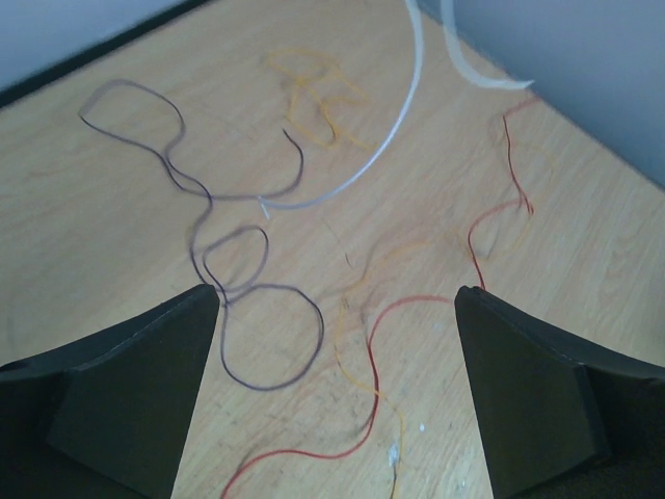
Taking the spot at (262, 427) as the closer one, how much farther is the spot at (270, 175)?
About 9.7 centimeters
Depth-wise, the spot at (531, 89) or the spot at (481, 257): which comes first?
The spot at (481, 257)
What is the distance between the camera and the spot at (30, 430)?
About 6.0 centimeters
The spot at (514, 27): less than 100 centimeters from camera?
Yes
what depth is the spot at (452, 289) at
About 41.2 centimeters
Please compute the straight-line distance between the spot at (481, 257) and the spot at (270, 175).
About 24.0 centimeters
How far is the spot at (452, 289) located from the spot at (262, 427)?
About 22.4 centimeters
